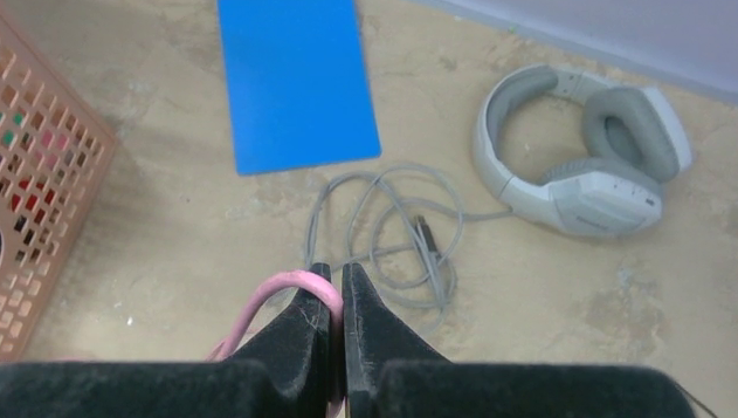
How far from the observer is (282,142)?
1.841ft

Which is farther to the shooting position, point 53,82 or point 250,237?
point 250,237

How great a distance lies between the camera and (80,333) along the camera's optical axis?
1.590 ft

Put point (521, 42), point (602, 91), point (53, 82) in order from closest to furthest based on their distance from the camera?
point (53, 82), point (602, 91), point (521, 42)

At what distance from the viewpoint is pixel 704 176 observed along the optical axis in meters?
0.597

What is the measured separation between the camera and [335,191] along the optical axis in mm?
553

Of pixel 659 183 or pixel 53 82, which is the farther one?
pixel 659 183

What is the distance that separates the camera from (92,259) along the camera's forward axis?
0.508 meters

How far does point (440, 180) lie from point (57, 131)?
0.381m

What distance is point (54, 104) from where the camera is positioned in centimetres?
42.7

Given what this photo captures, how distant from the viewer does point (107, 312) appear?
493 millimetres

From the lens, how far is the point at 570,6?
0.607 meters

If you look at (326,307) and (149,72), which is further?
(149,72)

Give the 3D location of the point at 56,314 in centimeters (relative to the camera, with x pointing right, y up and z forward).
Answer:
(-31.4, -10.6, 48.8)

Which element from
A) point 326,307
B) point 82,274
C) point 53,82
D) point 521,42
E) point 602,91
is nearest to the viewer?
point 326,307

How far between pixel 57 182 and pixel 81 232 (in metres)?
0.072

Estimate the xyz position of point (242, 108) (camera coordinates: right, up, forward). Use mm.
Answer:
(-143, 113, 568)

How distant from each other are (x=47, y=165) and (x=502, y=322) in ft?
1.518

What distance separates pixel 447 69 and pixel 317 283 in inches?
21.10

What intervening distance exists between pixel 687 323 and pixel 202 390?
24.50 inches

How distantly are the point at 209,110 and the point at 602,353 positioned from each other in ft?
1.621

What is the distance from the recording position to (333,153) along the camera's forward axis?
22.17 inches

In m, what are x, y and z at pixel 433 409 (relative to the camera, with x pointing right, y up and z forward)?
(0.004, -0.013, 0.032)
